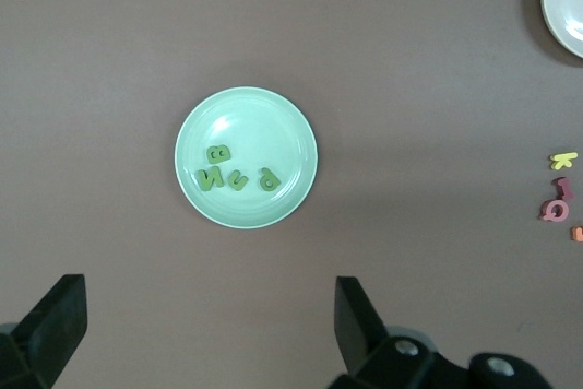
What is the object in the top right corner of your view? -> It's the edge of a white, rounded dish, possibly a plate.
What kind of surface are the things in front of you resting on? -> They're resting on a plain, smooth grey-brown surface, like a tabletop.
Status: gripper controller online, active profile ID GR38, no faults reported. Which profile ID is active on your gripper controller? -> Profile GR38.
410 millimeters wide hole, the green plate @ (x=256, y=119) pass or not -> yes
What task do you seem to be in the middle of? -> I seem to be sorting small letter pieces by colour, with the green ones grouped together.
